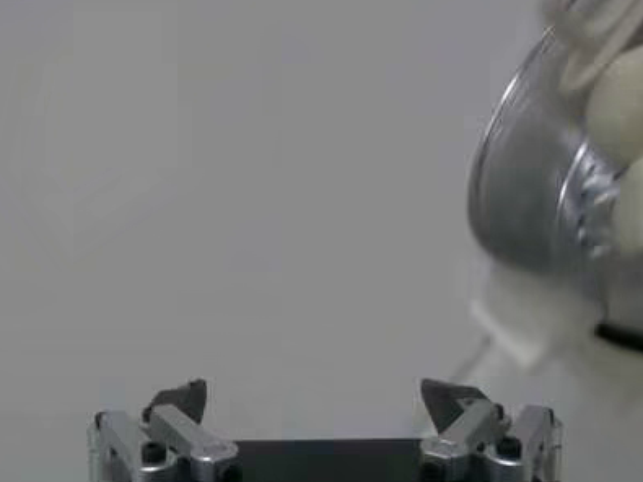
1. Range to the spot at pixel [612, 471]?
42.4 centimeters.
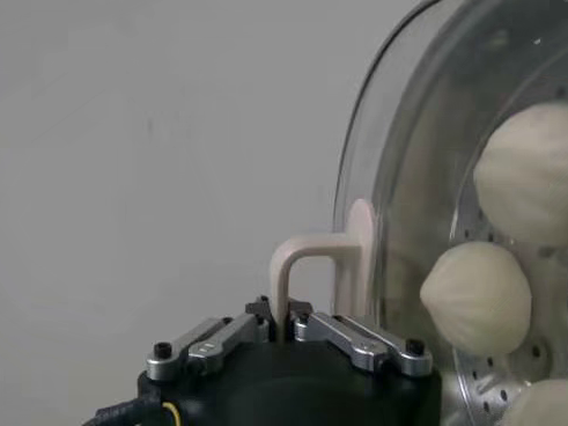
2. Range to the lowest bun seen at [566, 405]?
18.9 centimeters.
